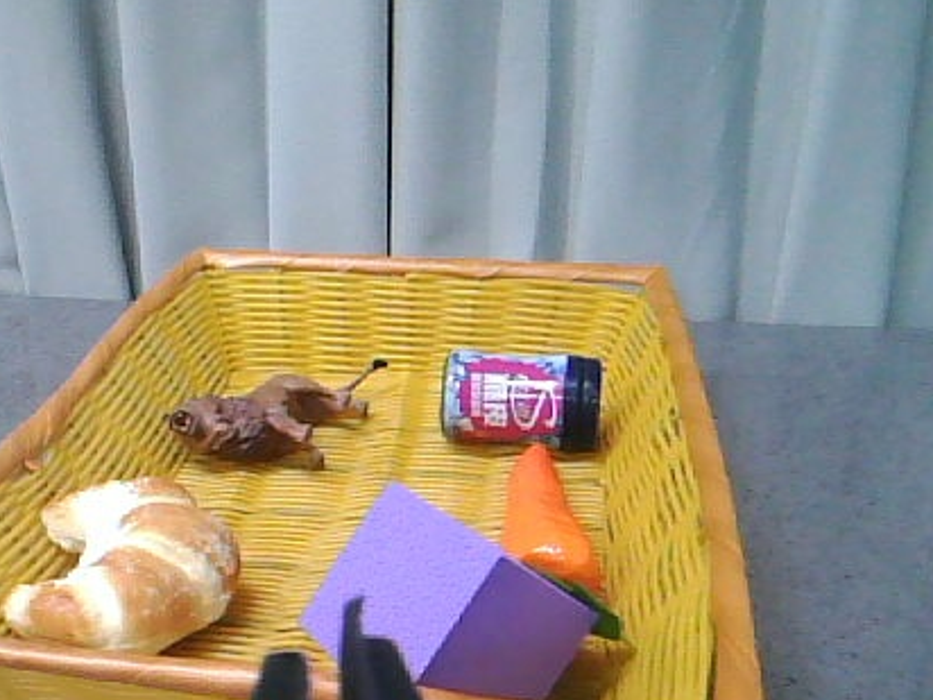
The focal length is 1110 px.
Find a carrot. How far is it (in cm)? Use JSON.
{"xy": [542, 533], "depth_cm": 43.7}
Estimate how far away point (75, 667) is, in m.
0.334
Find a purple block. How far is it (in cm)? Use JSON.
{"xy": [478, 624], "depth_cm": 34.2}
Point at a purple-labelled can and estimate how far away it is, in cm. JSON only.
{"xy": [497, 397], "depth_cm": 55.5}
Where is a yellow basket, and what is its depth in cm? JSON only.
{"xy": [232, 318], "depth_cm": 66.9}
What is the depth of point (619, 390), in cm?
58.7
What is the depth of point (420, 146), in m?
0.742
